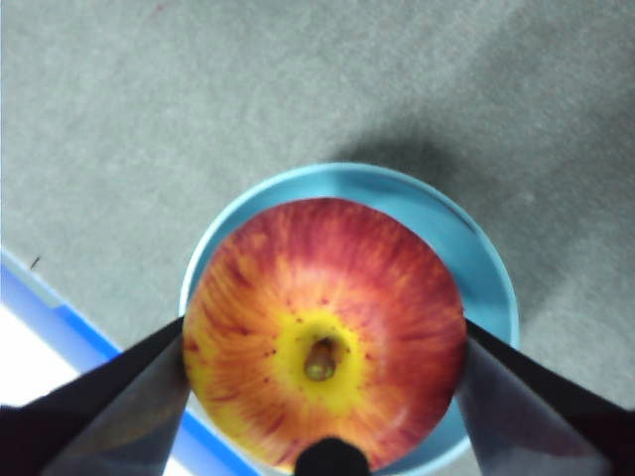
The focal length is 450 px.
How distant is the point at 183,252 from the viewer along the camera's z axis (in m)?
0.226

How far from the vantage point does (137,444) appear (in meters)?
0.092

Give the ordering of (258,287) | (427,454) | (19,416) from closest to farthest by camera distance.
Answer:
1. (19,416)
2. (258,287)
3. (427,454)

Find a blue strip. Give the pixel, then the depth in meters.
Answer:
(60, 327), 0.244 meters

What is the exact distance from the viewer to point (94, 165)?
223mm

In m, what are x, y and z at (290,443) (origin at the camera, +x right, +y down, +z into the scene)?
(-0.008, 0.044, 0.096)

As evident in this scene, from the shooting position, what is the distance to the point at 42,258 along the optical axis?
0.775 feet

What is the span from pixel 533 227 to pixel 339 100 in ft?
0.343

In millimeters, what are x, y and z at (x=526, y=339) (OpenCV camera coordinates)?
(95, 49, 212)

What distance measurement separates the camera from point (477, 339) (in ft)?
0.367

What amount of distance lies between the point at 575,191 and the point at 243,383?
171 millimetres

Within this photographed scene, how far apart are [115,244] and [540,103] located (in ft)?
0.694

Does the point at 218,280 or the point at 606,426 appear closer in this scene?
the point at 606,426

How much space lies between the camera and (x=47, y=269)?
23.7 cm

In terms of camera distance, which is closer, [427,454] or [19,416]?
[19,416]

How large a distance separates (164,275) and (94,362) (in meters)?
0.069

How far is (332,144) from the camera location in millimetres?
207

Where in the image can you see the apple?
(323, 337)

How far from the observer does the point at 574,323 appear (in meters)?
0.208
